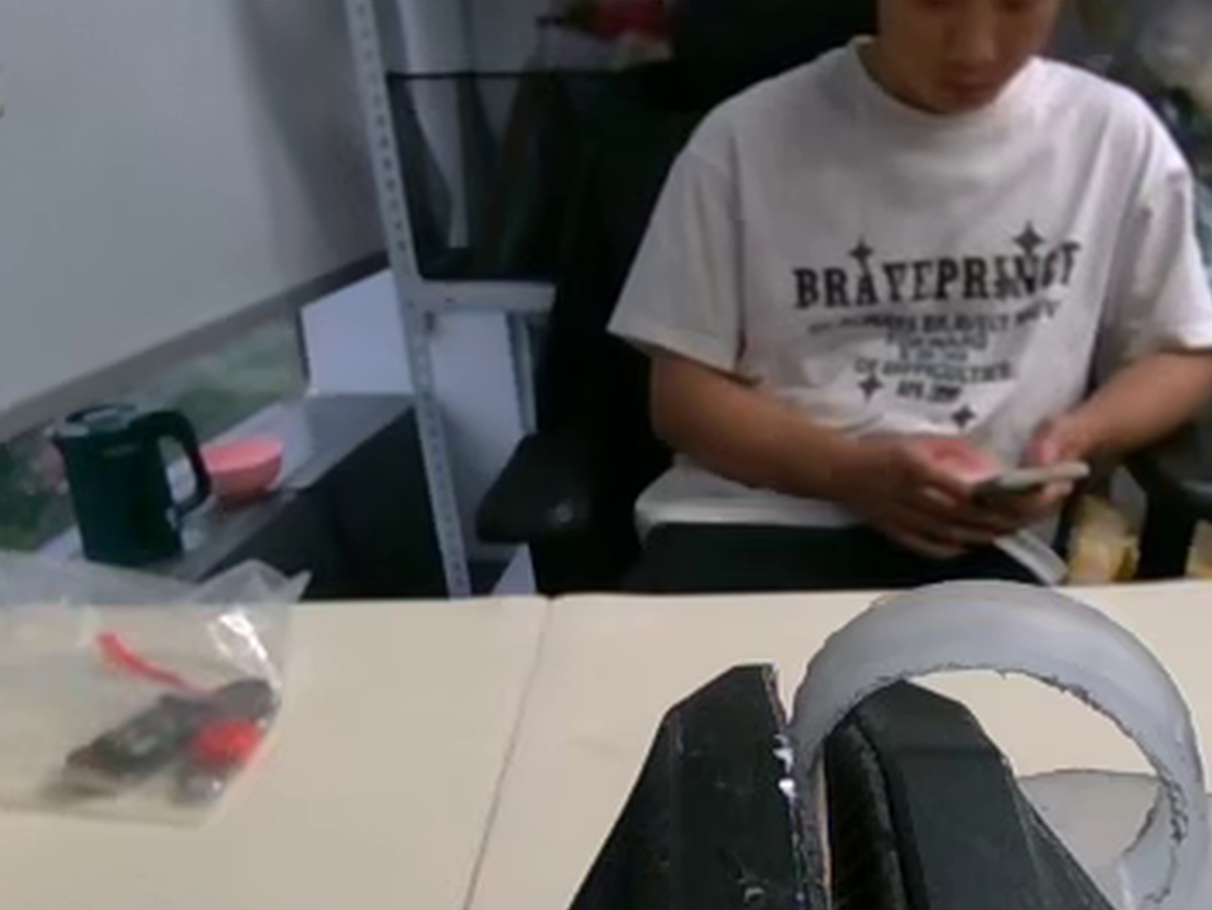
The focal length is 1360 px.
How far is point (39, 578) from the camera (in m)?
0.616
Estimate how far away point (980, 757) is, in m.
0.082
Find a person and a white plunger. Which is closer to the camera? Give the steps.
Person: at (945, 231), depth ≈ 116.5 cm
White plunger: at (1018, 654), depth ≈ 9.0 cm
Comparison: 9.0 < 116.5
Answer: white plunger
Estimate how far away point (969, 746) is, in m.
0.083
